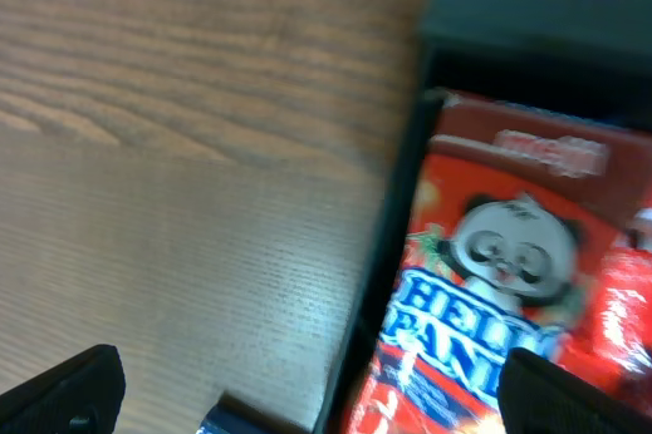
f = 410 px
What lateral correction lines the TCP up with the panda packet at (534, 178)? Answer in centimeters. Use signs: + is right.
7

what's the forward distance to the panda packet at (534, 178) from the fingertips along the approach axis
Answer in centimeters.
4

